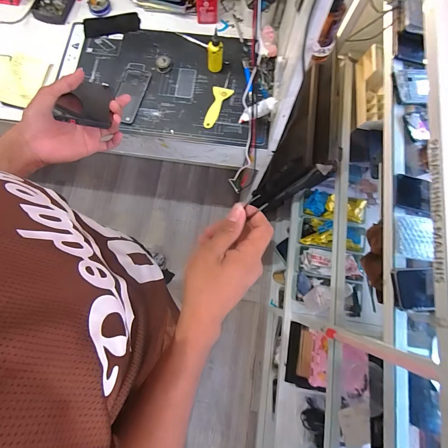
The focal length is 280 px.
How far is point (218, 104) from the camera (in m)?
0.753
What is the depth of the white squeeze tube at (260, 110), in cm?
69.6
